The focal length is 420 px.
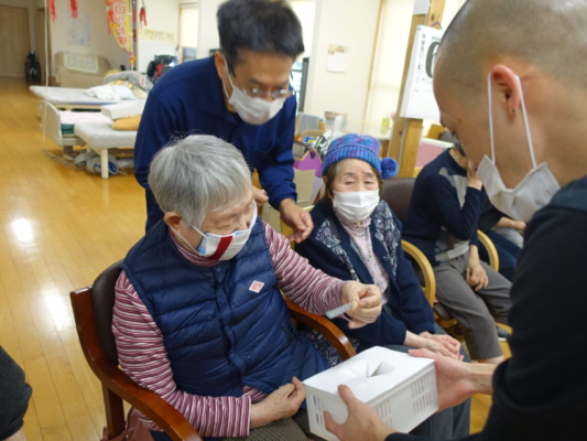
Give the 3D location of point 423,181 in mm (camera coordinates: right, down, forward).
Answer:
(693, -208, 2207)

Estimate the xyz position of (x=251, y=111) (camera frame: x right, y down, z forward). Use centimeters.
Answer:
(-16, -40, 157)

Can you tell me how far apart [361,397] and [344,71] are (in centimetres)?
638

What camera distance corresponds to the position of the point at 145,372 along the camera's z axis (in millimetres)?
1170

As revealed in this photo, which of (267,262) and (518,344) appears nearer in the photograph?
(518,344)

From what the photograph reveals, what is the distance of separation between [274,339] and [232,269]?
0.28 metres

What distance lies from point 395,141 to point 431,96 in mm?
387

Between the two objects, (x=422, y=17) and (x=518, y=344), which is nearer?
(x=518, y=344)

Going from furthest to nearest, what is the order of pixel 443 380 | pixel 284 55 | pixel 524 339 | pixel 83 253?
pixel 83 253
pixel 284 55
pixel 443 380
pixel 524 339

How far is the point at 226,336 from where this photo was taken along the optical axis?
4.17 feet

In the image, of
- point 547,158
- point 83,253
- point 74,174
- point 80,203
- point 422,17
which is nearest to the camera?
point 547,158

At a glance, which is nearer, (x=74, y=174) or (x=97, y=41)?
(x=74, y=174)

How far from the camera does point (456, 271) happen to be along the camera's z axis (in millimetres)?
2230

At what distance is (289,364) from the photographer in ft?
4.64

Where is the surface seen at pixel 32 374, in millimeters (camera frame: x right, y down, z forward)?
(-1301, 767, 2138)

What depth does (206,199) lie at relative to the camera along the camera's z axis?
118 centimetres

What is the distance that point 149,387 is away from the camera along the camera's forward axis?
3.81ft

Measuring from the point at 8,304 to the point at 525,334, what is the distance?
9.82ft

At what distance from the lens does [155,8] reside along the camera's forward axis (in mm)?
10385

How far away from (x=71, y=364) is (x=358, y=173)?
1.78 metres

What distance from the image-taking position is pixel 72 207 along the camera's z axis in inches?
170

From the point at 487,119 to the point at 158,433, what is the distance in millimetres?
1185

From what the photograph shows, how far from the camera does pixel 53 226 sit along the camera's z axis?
3.84 meters
